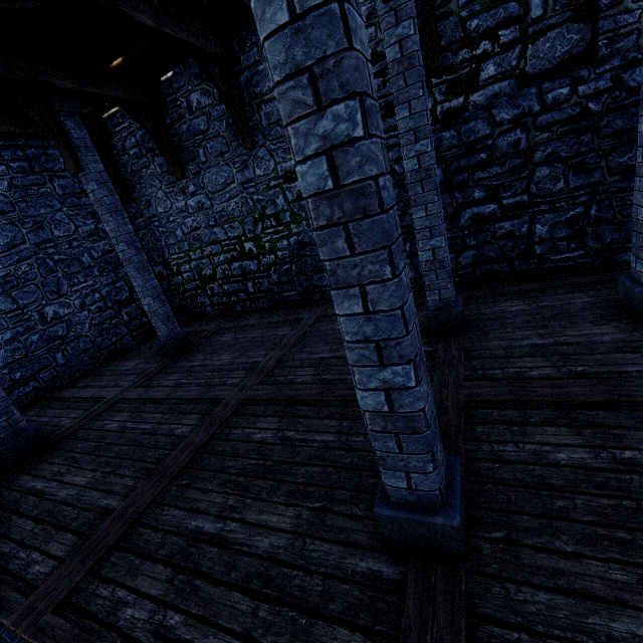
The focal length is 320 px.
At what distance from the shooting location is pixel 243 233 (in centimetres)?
855

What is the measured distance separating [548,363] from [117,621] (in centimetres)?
457

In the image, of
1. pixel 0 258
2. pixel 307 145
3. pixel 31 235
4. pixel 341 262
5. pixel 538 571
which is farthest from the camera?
pixel 31 235

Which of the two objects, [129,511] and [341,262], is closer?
[341,262]

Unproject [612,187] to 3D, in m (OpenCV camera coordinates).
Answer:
(4.58, -2.11, 5.06)

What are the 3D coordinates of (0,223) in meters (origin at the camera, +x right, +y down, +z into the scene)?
(-7.09, -2.16, 7.11)

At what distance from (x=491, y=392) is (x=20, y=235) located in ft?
32.7

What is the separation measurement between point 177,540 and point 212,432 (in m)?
1.42

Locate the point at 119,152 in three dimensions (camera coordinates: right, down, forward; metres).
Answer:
(-5.60, -4.69, 8.90)

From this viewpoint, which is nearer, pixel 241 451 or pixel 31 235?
pixel 241 451

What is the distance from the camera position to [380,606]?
1979 mm

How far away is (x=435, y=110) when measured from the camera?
233 inches

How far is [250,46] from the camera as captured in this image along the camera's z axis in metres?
6.60

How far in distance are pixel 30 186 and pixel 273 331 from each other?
6813 mm

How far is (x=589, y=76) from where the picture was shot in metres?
4.89

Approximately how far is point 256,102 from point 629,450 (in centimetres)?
826

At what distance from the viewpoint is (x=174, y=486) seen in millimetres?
3473

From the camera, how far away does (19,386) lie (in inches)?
280

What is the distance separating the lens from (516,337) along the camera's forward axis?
429 centimetres

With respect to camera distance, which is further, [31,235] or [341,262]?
[31,235]

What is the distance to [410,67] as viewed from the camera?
376cm

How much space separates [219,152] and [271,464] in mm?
7435

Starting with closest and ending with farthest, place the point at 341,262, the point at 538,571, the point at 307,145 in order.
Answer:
the point at 307,145, the point at 341,262, the point at 538,571
